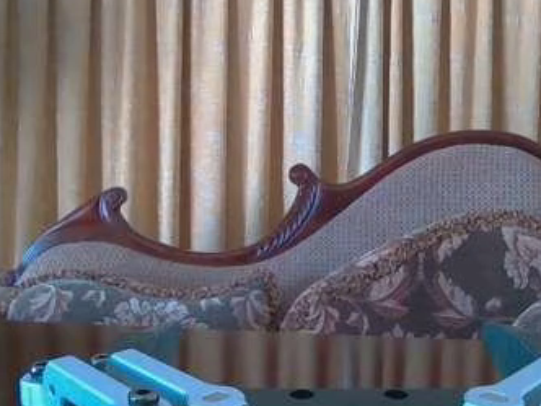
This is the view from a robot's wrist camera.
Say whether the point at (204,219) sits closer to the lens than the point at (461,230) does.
no
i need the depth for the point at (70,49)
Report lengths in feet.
Looking through the camera, the point at (70,49) is about 8.0 ft away.
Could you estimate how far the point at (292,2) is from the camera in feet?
From the lens, the point at (292,2) is about 7.6 ft away.
